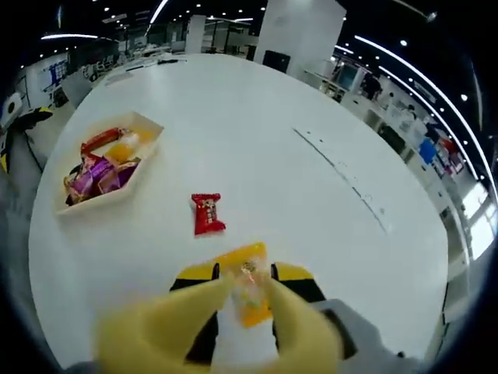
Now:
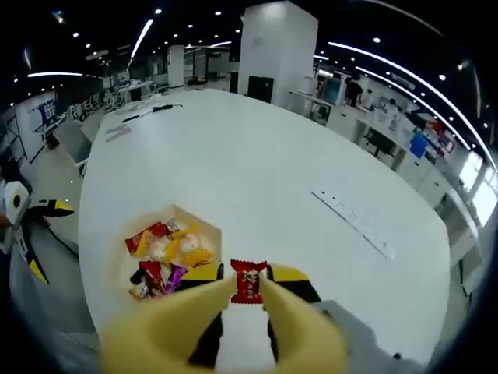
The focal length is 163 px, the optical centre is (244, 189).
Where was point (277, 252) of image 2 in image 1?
[226, 166]
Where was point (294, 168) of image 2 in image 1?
[280, 109]
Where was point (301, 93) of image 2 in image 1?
[316, 74]
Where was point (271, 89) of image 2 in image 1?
[286, 65]
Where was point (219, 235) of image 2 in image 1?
[160, 131]
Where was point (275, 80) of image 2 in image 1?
[291, 58]
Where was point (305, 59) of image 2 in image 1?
[326, 46]
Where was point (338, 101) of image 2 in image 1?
[352, 88]
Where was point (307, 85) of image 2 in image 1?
[323, 67]
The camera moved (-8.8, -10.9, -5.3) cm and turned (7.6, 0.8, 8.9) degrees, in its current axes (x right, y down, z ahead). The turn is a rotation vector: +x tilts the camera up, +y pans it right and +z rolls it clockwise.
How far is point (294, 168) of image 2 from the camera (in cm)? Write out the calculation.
In image 1: (280, 109)
Lens distortion: too large to triangulate
Depth by eye ≈ 46.6 cm
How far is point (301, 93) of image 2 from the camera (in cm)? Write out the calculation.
In image 1: (316, 74)
Lens distortion: too large to triangulate
Depth by eye ≈ 201.5 cm
